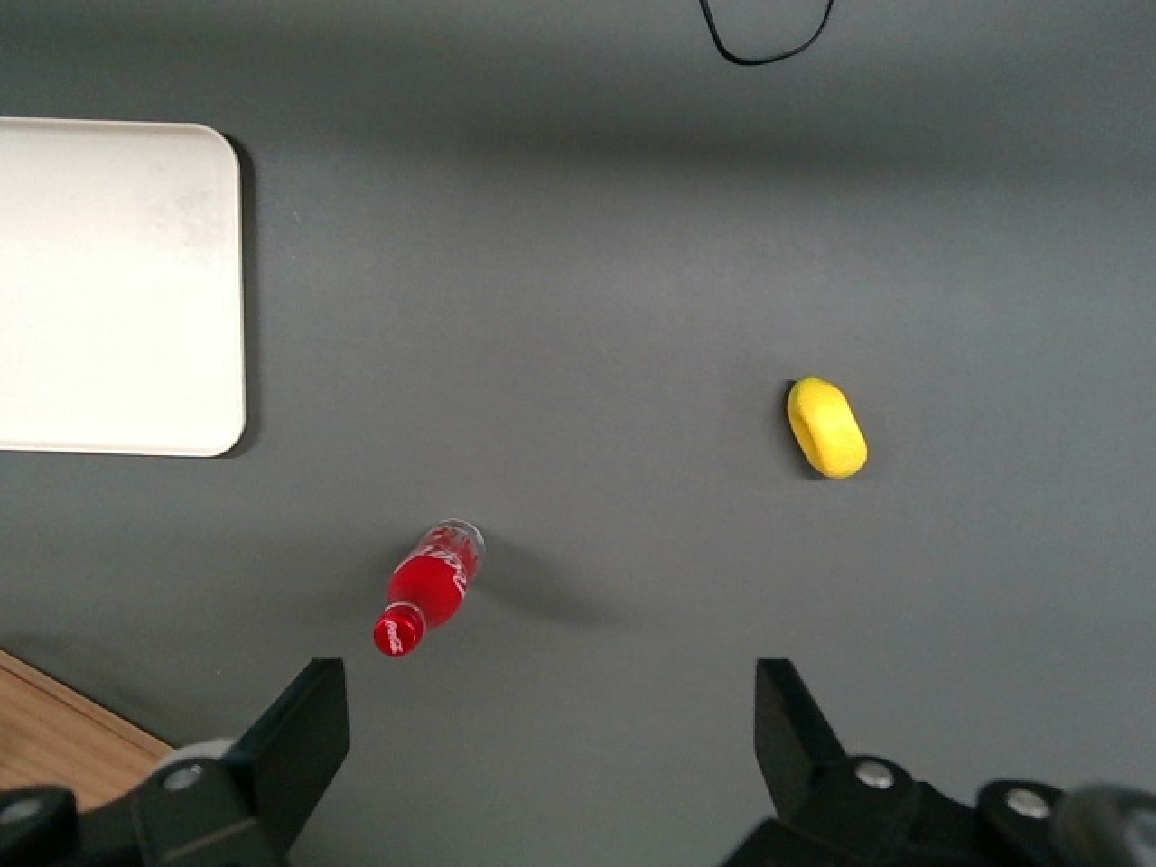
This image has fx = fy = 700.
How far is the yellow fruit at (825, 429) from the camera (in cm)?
56.0
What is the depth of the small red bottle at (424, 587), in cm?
48.5
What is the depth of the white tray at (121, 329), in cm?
57.9
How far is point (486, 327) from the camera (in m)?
0.585
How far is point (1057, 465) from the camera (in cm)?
60.4
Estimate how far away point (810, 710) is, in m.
0.114
